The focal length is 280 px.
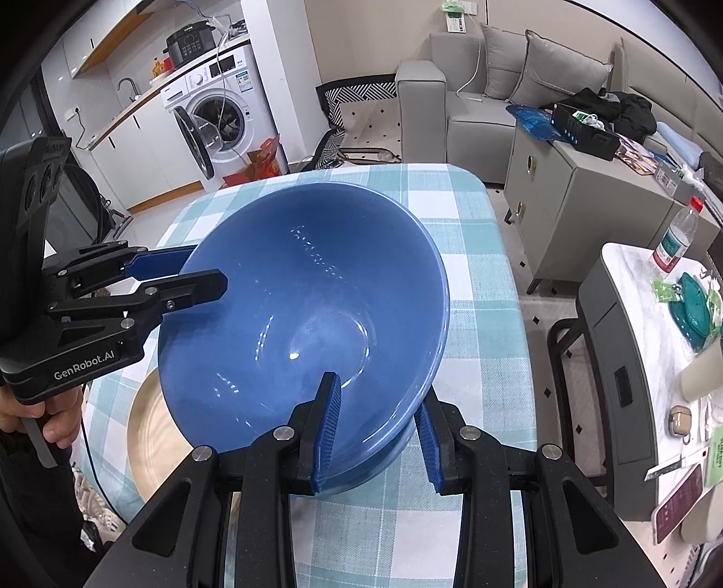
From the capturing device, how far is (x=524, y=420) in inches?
8.91

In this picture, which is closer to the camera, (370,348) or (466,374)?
(370,348)

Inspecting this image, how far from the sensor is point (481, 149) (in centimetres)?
92.9

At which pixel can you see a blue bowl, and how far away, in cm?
(307, 326), 19.1 cm

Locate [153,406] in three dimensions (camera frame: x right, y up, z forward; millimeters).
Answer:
(-276, -117, 249)

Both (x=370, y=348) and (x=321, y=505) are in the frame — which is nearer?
(x=370, y=348)

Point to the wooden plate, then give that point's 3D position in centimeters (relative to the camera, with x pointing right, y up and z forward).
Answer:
(151, 434), at (-27.3, -14.8, 23.1)

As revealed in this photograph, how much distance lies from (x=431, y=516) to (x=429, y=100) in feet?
3.75

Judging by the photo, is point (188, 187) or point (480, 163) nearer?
point (480, 163)

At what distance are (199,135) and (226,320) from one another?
3.964 feet

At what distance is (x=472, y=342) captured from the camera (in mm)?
280

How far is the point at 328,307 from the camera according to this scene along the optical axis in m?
0.19

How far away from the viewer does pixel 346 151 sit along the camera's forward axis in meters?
1.46

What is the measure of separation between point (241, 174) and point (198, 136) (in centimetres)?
29.4

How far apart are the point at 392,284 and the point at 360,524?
211 mm

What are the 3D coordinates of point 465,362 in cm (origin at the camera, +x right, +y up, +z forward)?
(9.2, -5.0, 26.9)

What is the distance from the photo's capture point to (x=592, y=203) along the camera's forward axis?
1.454ft

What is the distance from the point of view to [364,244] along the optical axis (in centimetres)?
16.3

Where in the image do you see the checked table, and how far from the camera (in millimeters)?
(478,362), 267 millimeters

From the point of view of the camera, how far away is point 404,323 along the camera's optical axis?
146mm
